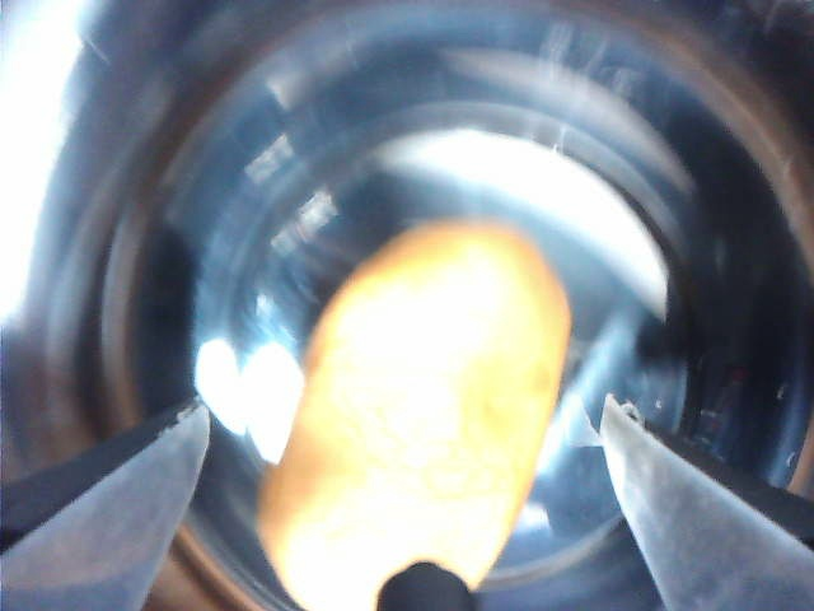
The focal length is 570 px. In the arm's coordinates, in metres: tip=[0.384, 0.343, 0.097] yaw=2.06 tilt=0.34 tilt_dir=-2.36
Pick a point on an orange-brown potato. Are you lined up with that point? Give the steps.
Orange-brown potato: at (420, 415)
Spot straight below the gripper: (416, 414)
Gap right in the picture ≈ 0.004 m
Gap up in the picture ≈ 0.007 m
Picture right, in the arm's axes = (cos(yaw), sin(yaw)) = (cos(2.06), sin(2.06)) = (-0.470, 0.883)
Picture up, in the arm's axes = (-sin(yaw), cos(yaw)) = (-0.883, -0.470)
Move = gap right · picture right + gap up · picture up = 0.004 · (-0.470, 0.883) + 0.007 · (-0.883, -0.470) = (-0.008, 0.000) m
Target = tip + move = (0.384, 0.343) + (-0.008, 0.000) = (0.376, 0.343) m
Distance to move = √((-0.008)² + 0.000²) = 0.008 m
Lined up (within 0.02 m)? 0.008 < 0.02, so yes
